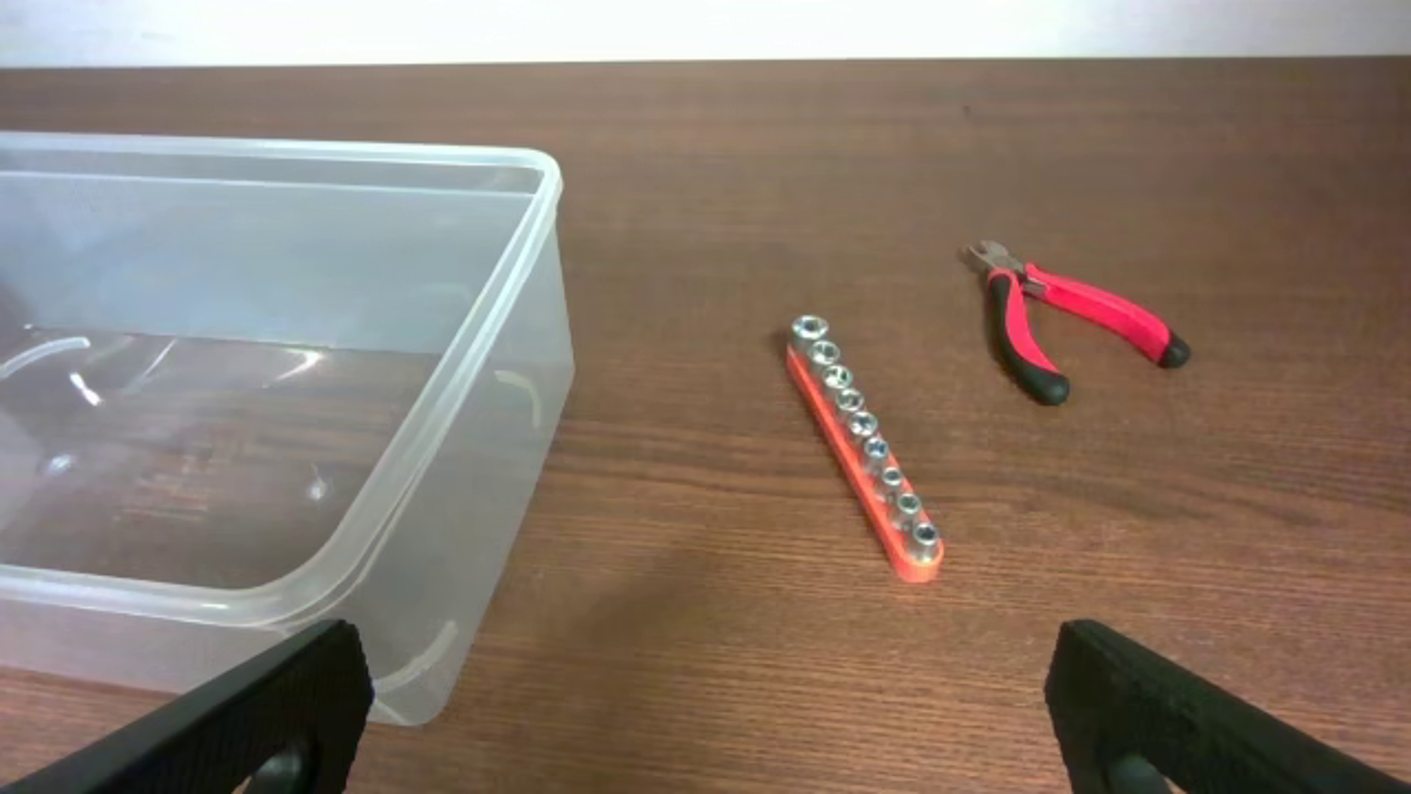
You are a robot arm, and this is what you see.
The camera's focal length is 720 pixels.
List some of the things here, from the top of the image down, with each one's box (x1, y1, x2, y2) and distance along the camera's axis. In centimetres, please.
1. clear plastic bin: [0, 135, 573, 723]; 32.9 cm
2. red pliers: [963, 240, 1191, 406]; 34.1 cm
3. red socket set: [785, 315, 944, 582]; 25.1 cm

